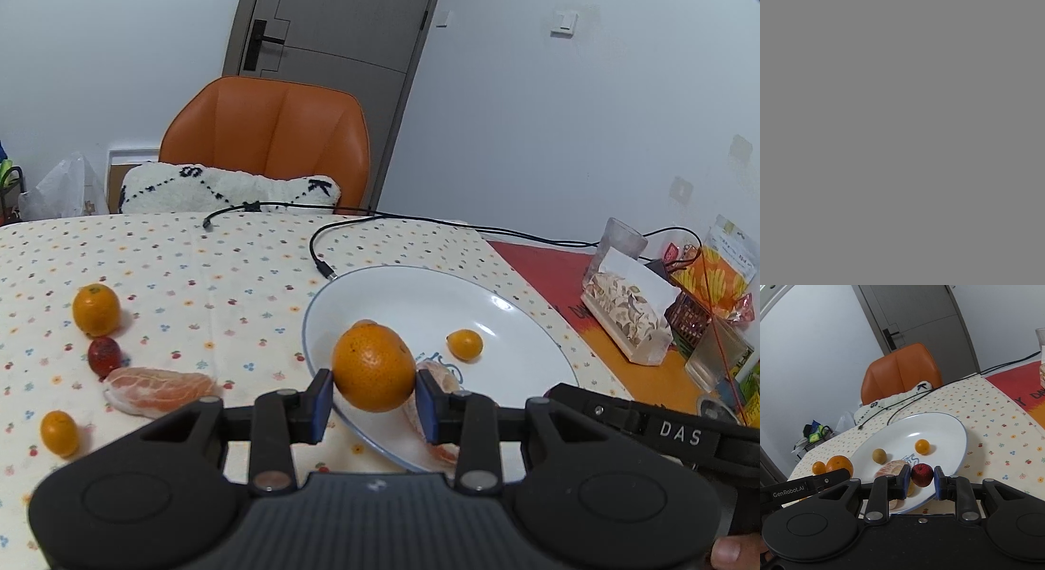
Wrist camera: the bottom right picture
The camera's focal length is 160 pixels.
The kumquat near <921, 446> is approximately 26 mm in width.
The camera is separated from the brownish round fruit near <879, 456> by 269 mm.
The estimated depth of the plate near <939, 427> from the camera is 268 mm.
